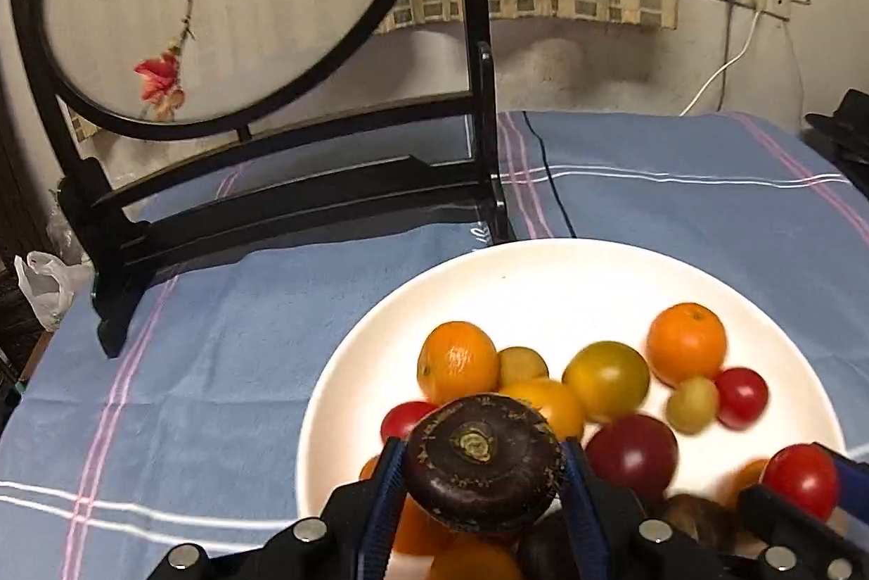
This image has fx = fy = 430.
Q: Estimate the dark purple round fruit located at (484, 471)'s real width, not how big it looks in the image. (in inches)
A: 1.6 inches.
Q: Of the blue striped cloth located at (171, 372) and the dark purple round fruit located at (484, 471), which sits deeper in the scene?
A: The blue striped cloth.
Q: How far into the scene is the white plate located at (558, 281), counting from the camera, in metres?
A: 0.255 metres.
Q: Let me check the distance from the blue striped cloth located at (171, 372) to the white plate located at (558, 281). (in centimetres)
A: 26.9 centimetres.
